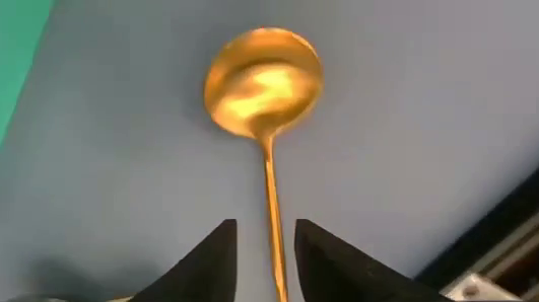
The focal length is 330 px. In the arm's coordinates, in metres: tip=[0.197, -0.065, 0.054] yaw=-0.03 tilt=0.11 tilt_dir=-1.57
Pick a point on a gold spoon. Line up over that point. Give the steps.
Gold spoon: pixel (264, 86)
Spot straight below the gripper: (262, 158)
Gap right in the image ≈ -0.001 m
Gap up in the image ≈ 0.039 m
Image right, in the arm's axes = (cos(yaw), sin(yaw)) = (cos(-0.03), sin(-0.03)) = (1.000, -0.030)
Image up, in the arm's axes = (-sin(yaw), cos(yaw)) = (0.030, 1.000)
Move = gap right · image right + gap up · image up = -0.001 · (1.000, -0.030) + 0.039 · (0.030, 1.000) = (0.000, 0.039) m
Goal = tip + move = (0.197, -0.065) + (0.000, 0.039) = (0.197, -0.026) m
Distance to move = √(0.000² + 0.039²) = 0.039 m
Lined up already (within 0.02 m)? 0.039 ≥ 0.02, so no
